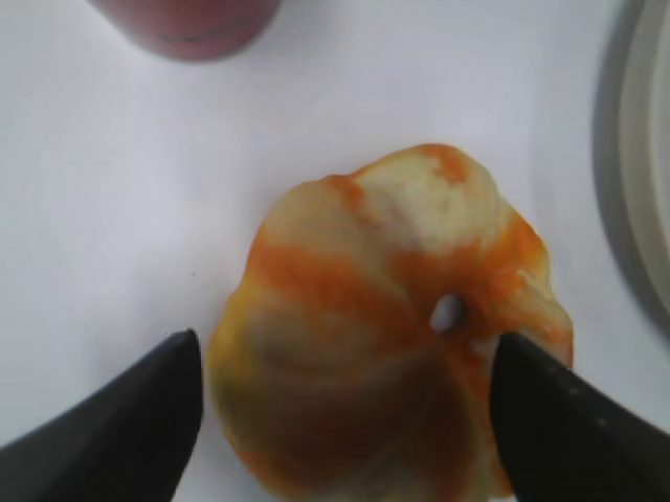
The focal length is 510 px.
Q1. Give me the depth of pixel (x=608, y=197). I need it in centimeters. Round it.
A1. Somewhere near 16cm.

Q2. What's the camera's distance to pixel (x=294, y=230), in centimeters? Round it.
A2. I'd say 13cm.

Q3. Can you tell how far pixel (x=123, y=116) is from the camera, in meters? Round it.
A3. Looks like 0.15m.

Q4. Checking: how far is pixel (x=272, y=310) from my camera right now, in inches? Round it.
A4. That's 5in.

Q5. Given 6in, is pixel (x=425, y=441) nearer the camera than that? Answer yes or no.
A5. Yes

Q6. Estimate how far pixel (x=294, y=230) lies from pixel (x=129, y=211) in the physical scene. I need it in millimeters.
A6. Around 52mm.

